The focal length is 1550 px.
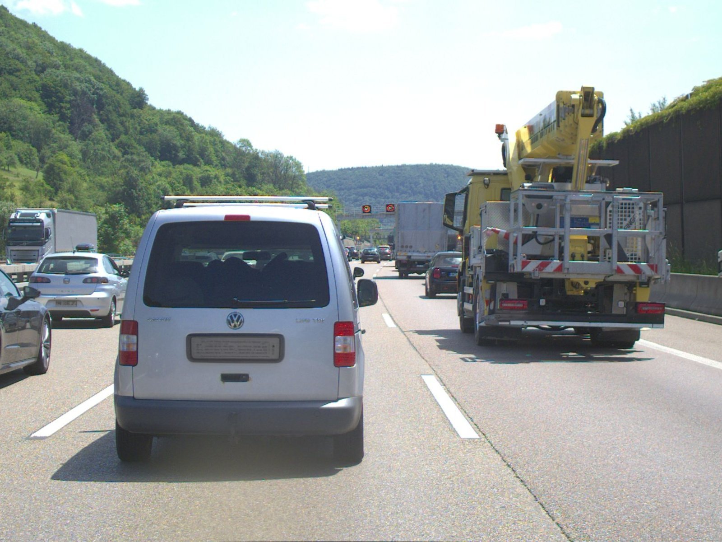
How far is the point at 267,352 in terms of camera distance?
9.91 metres

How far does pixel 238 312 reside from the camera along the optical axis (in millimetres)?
9920

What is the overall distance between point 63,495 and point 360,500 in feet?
6.02

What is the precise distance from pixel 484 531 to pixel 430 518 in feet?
1.83

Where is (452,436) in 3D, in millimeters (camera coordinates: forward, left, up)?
(12544, -744, -1327)

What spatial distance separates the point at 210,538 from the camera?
8.19 metres

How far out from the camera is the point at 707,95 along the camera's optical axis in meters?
44.3

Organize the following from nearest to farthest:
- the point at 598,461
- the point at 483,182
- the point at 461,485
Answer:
the point at 461,485, the point at 598,461, the point at 483,182

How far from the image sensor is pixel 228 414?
385 inches

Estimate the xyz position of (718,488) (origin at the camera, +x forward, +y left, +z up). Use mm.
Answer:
(9930, -2285, -1376)

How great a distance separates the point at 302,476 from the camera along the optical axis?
10365 millimetres

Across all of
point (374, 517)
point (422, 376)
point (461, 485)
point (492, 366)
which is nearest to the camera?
point (374, 517)

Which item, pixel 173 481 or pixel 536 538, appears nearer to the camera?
pixel 536 538

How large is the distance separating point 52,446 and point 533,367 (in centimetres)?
941

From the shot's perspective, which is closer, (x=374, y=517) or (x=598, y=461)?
(x=374, y=517)

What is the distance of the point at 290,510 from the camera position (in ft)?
30.1

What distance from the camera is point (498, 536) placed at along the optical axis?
8214 millimetres

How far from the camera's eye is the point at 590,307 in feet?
75.1

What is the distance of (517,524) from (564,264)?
1249cm

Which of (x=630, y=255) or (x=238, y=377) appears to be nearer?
(x=238, y=377)

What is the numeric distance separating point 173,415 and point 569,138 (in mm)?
14052

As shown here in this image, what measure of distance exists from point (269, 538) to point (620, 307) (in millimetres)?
15681

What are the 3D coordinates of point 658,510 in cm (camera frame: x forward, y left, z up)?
(901, -173, -138)
